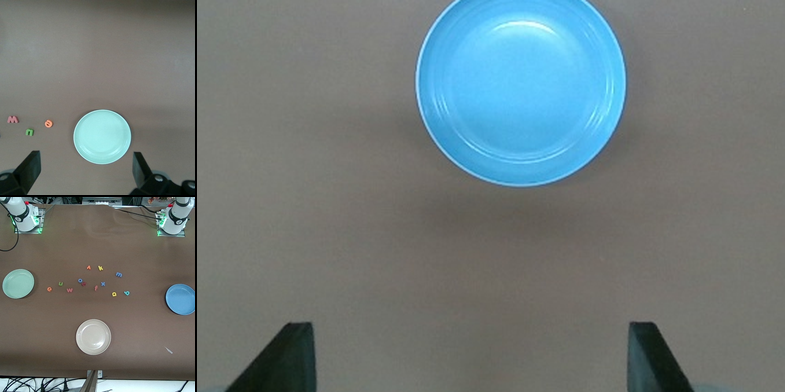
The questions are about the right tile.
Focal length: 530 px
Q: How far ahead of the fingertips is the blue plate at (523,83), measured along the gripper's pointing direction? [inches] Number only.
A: 14.2
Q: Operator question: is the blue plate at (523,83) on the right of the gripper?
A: Yes
